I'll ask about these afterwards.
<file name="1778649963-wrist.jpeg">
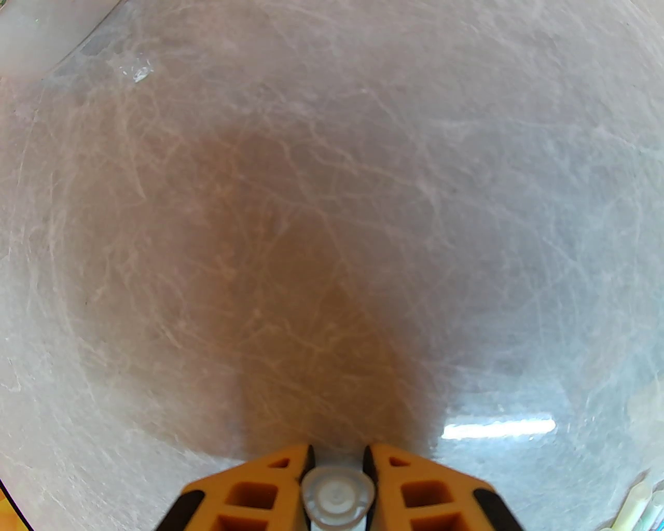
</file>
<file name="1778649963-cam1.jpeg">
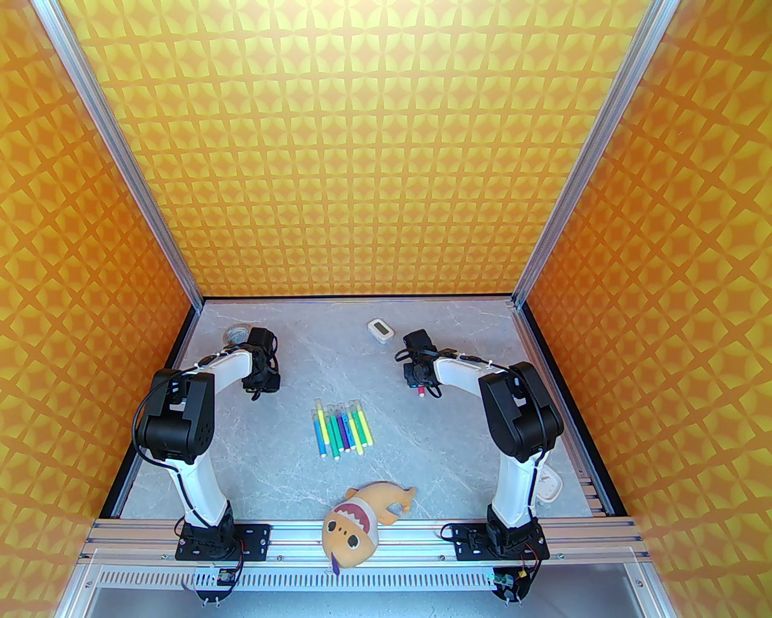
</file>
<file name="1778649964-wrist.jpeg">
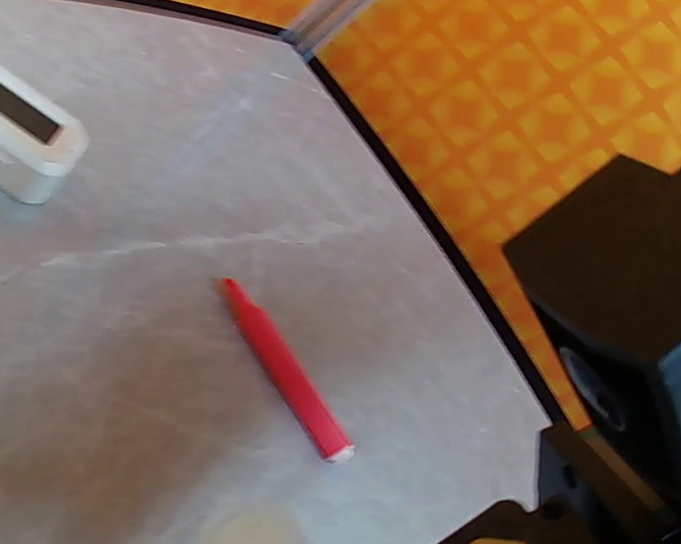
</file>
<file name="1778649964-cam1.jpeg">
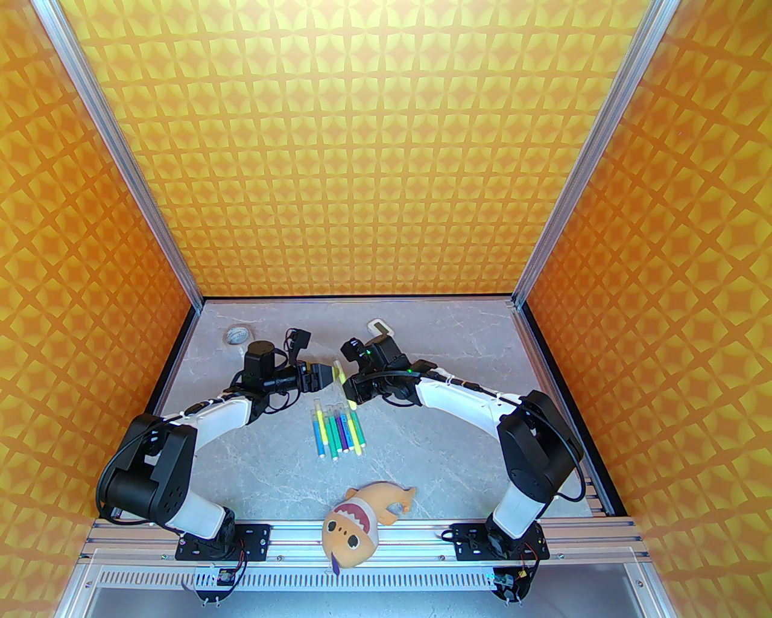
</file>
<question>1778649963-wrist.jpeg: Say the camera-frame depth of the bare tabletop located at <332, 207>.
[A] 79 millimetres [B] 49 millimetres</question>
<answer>A</answer>
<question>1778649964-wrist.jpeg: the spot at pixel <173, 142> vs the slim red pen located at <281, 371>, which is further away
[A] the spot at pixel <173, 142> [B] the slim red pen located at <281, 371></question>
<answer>A</answer>
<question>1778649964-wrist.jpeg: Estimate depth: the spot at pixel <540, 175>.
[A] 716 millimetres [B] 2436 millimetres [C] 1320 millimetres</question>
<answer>A</answer>
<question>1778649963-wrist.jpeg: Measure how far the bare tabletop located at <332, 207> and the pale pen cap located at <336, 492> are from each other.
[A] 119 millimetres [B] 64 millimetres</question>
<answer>B</answer>
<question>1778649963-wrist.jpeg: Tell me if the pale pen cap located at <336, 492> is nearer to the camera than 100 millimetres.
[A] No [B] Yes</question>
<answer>B</answer>
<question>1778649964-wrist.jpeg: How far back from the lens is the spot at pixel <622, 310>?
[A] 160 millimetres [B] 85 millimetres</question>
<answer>B</answer>
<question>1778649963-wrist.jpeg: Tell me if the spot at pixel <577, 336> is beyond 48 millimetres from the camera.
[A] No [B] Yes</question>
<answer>B</answer>
